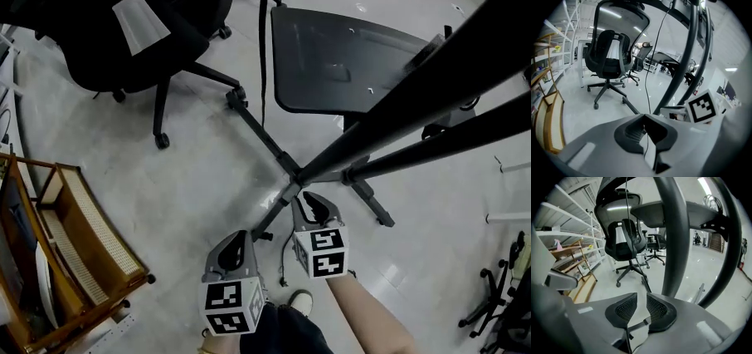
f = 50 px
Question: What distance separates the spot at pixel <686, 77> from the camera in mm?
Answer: The estimated depth of the spot at pixel <686, 77> from the camera is 339 millimetres.

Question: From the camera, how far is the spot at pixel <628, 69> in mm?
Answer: Looking through the camera, the spot at pixel <628, 69> is about 519 millimetres away.

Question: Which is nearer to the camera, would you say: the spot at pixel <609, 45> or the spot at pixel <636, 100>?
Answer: Of the spot at pixel <609, 45> and the spot at pixel <636, 100>, the shallower in depth is the spot at pixel <609, 45>.

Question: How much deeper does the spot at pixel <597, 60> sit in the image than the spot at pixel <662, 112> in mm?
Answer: The depth of the spot at pixel <597, 60> exceeds that of the spot at pixel <662, 112> by 103 millimetres.

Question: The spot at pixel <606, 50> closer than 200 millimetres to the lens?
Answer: no

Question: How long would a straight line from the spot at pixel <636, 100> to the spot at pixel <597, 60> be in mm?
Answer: The spot at pixel <597, 60> lies at a distance from the spot at pixel <636, 100> of about 697 millimetres.

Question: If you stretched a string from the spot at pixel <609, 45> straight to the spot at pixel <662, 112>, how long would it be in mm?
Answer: The distance of the spot at pixel <609, 45> from the spot at pixel <662, 112> is about 547 millimetres.

